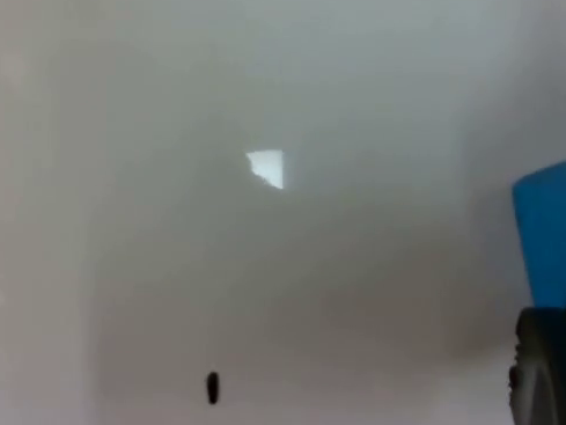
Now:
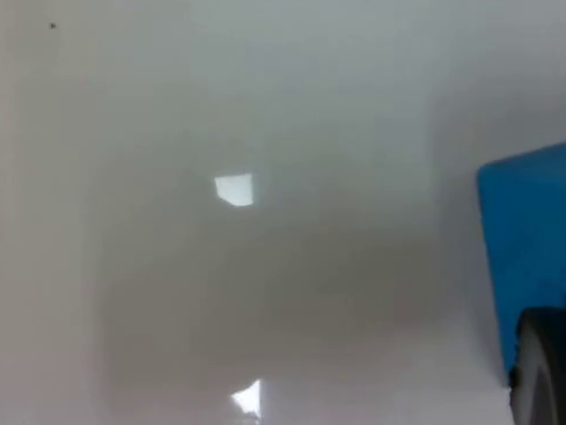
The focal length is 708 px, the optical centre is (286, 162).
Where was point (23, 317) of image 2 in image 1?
[190, 267]
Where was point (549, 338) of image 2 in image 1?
on the gripper
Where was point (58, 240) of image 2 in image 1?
[226, 192]
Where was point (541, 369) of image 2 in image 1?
on the gripper
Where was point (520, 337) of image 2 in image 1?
on the gripper
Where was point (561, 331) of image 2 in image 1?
on the gripper
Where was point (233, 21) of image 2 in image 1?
out of view
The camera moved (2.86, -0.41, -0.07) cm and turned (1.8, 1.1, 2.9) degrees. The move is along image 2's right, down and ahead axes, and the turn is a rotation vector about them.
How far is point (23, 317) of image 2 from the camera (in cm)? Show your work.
Match in image 1: (190, 267)
Lens distortion: small
Without the rotation = (190, 267) rotated by (-1.8, -1.1, -2.9) degrees = (182, 295)
Disparity in x = 182 - 23 = 159 px
Pixels from centre = 182 - 286 = -104 px
Depth = (focal length * move right - pixels from centre * move ahead) / disparity = (708 * 2.86 - (-104) * (-0.07)) / 159 = (2024.88 - 7.28) / 159 = 2017.6 / 159 = 12.7 cm
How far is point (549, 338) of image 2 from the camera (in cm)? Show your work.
Match in image 1: it moves with the camera, so can't triangulate
Depth by eye ~ 10.4 cm
